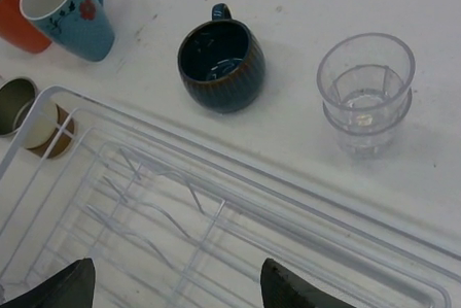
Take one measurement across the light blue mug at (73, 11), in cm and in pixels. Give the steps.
Real size ≈ 8.9 cm
Edge pixels: (30, 21), (102, 5)
Size in pixels = √((102 − 30)² + (21 − 5)²) = 74 px
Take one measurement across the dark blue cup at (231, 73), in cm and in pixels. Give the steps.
Real size ≈ 9.3 cm
Edge pixels: (191, 33), (255, 97)
Size in pixels = √((255 − 191)² + (97 − 33)²) = 91 px
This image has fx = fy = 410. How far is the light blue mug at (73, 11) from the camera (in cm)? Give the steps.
Distance = focal length × real size ÷ size in pixels = 410 × 8.9 ÷ 74 = 49.3 cm
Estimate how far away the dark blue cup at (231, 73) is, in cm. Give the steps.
Distance = focal length × real size ÷ size in pixels = 410 × 9.3 ÷ 91 = 41.9 cm
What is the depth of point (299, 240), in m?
0.371
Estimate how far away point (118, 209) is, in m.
0.460
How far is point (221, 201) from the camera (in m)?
0.412
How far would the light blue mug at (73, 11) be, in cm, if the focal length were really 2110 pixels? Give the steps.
Distance = focal length × real size ÷ size in pixels = 2110 × 8.9 ÷ 74 = 253.8 cm
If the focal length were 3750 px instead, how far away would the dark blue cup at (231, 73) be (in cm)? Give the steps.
Distance = focal length × real size ÷ size in pixels = 3750 × 9.3 ÷ 91 = 383.2 cm
